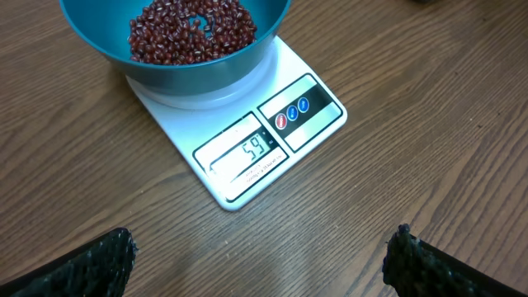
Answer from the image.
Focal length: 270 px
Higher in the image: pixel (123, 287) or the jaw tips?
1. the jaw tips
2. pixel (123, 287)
1
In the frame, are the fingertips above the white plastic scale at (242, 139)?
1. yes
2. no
2
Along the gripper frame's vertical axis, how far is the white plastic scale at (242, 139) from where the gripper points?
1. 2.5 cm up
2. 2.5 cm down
2
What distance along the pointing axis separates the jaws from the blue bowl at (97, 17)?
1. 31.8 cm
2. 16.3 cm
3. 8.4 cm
2
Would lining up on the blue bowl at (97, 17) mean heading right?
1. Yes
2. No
2
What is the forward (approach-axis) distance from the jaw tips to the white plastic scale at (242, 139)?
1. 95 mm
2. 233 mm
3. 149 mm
3
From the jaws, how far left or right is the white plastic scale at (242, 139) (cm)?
1.9 cm to the left
